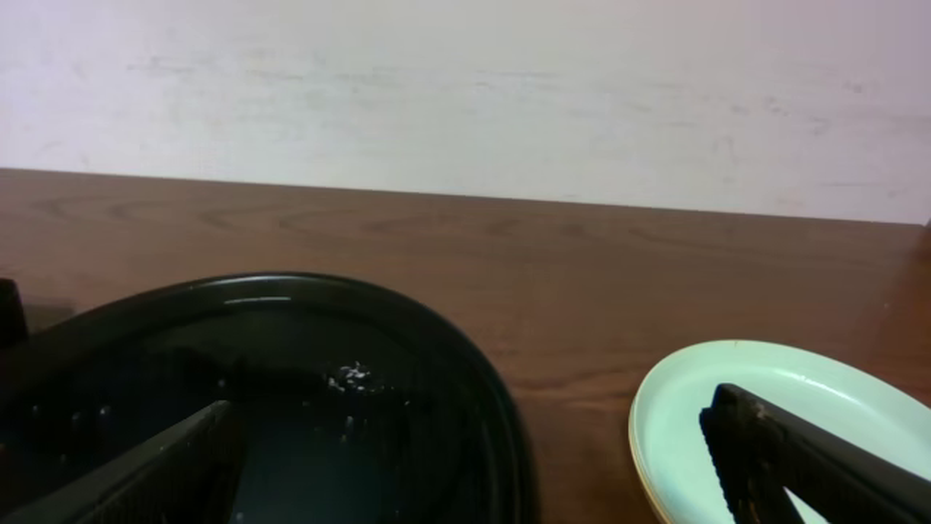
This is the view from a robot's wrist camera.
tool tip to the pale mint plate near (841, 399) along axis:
17.1 centimeters
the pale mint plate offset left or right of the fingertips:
24.8 centimeters to the right
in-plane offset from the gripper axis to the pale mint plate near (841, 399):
24.8 centimeters to the right; 13.9 centimeters down
